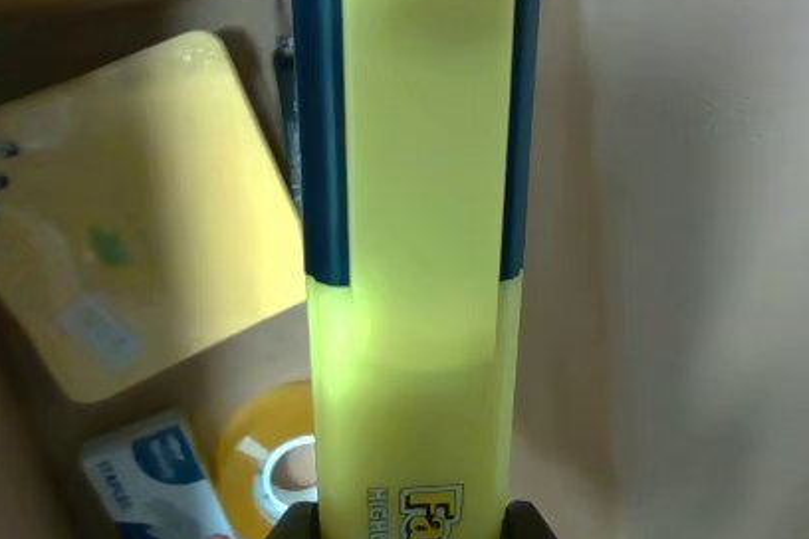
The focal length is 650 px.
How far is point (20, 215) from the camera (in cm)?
16.0
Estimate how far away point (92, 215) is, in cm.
16.6
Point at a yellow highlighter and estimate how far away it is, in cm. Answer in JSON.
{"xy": [415, 22], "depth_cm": 5.6}
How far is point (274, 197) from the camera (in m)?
0.181
